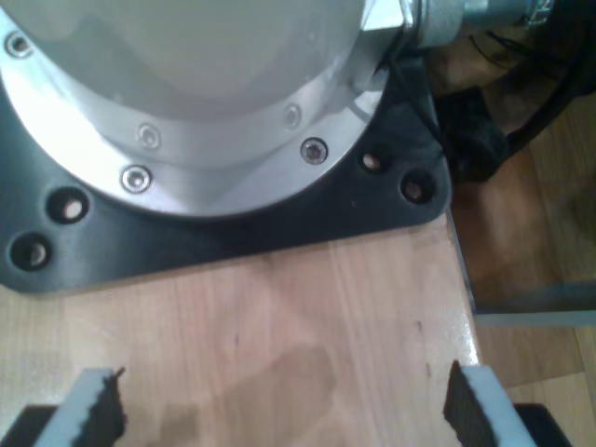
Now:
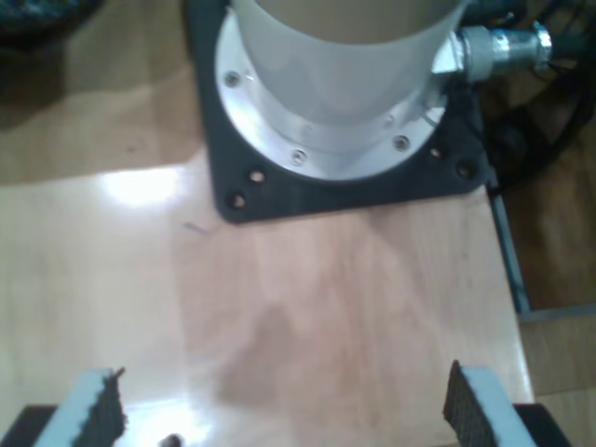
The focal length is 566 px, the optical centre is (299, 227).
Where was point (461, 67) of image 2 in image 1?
[410, 21]
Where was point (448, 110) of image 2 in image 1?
[387, 94]
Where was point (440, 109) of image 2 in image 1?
[377, 93]
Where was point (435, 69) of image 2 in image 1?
[367, 24]
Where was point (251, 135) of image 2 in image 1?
[54, 139]
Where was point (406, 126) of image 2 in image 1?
[322, 122]
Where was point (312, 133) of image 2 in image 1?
[155, 138]
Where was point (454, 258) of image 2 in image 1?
[402, 331]
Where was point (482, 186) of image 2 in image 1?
[443, 214]
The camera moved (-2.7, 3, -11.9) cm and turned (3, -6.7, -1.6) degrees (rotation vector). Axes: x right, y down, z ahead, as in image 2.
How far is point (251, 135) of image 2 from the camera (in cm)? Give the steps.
In image 1: (54, 139)
Lens distortion: small
Corrected for the turn = (54, 139) rotated by (-3, 6.7, 1.6) degrees = (132, 167)
Parallax in x = 132 - 251 = -119 px
Pixels from centre = 132 - 299 = -167 px
Depth = (focal length * move right - pixels from centre * move ahead) / parallax = (566 * (-2.7) - (-167) * (-11.9)) / (-119) = (-1528.2 - 1987.3) / (-119) = -3515.5 / (-119) = 29.5 cm
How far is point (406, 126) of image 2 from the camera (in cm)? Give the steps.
In image 1: (322, 122)
Lens distortion: small
Corrected for the turn = (322, 122) rotated by (-3, 6.7, 1.6) degrees = (391, 153)
Parallax in y = 153 - 126 = 27 px
Pixels from centre = 153 - 227 = -74 px
Depth = (focal length * move down - pixels from centre * move ahead) / parallax = (566 * 3 - (-74) * (-11.9)) / 27 = (1698 - 880.6) / 27 = 817.4 / 27 = 30.3 cm
